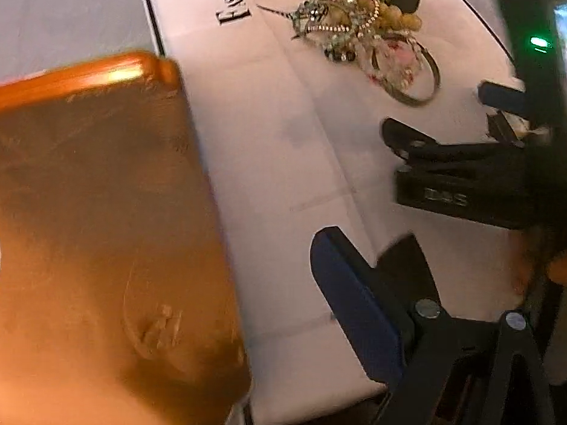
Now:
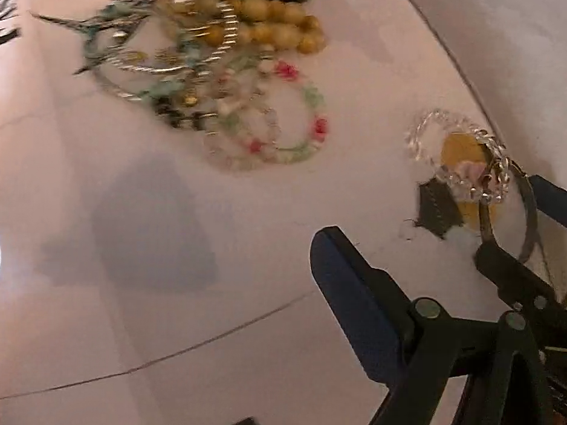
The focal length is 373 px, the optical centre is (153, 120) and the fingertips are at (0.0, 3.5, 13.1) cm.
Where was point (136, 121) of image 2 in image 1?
[331, 65]
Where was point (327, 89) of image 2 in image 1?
[433, 60]
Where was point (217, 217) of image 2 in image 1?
[382, 115]
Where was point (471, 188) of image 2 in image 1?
[521, 121]
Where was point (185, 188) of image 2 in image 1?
[363, 99]
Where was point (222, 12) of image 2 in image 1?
[375, 10]
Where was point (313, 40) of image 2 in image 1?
[421, 34]
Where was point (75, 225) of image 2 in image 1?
[308, 111]
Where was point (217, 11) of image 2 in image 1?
[372, 7]
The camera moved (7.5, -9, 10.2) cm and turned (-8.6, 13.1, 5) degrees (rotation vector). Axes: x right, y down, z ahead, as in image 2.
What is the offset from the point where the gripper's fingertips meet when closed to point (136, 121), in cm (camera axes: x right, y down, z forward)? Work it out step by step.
Same point in image 1: (331, 65)
Lens distortion: too large to triangulate
Depth by eye ≈ 16.3 cm
Right of the camera = (x - centre x) * depth / focal length = (136 - 153) * 16.3 / 373 = -0.7 cm
Down from the camera = (y - centre y) * depth / focal length = (121 - 120) * 16.3 / 373 = 0.0 cm
From the fingertips = (right, down, depth) - fingertips = (-0.7, 0.0, 16.3) - (0.0, 3.5, 13.1) = (-0.7, -3.5, 3.2) cm
Between the fingers? no
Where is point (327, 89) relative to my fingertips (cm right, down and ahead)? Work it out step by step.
Same point in image 1: (433, 60)
Lens distortion: too large to triangulate
Depth by eye ≈ 16.8 cm
Right of the camera ≈ 8.5 cm
Down from the camera ≈ -1.5 cm
From the fingertips = (right, down, depth) - fingertips = (8.5, -1.5, 16.8) - (0.0, 3.5, 13.1) = (8.5, -5.0, 3.7) cm
Between the fingers? no
